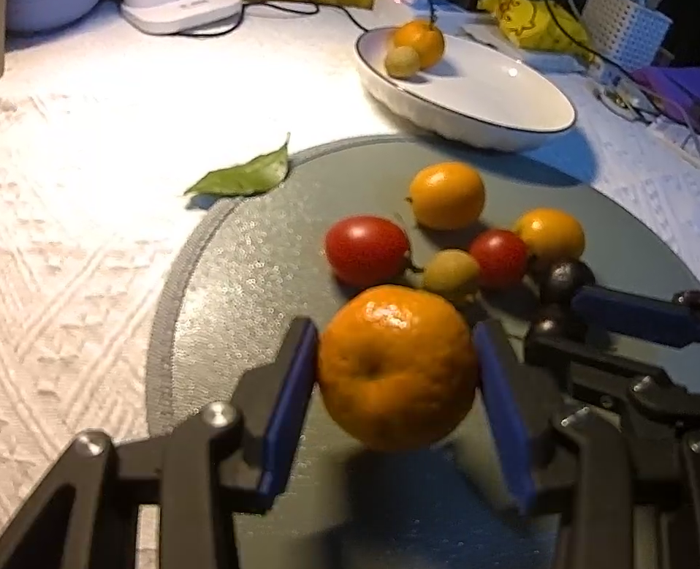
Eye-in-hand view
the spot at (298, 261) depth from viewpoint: 19cm
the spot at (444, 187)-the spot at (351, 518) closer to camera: The spot at (351, 518)
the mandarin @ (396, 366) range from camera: 10cm
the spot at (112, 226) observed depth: 18cm
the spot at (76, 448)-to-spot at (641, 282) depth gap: 15cm
